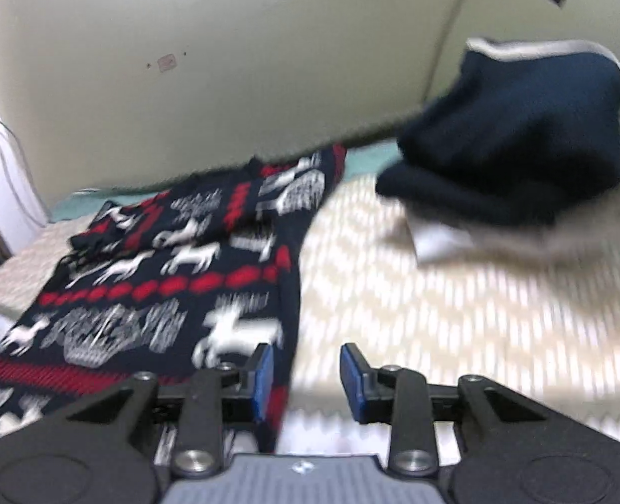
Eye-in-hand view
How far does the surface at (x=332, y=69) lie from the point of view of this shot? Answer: It's about 0.508 metres away.
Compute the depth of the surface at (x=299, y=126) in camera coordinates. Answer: Close to 0.574 metres.
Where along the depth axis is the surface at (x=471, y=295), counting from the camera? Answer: Its depth is about 0.222 metres.
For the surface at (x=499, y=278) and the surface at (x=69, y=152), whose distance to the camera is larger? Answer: My answer is the surface at (x=69, y=152).
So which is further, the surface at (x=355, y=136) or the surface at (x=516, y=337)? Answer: My answer is the surface at (x=355, y=136).
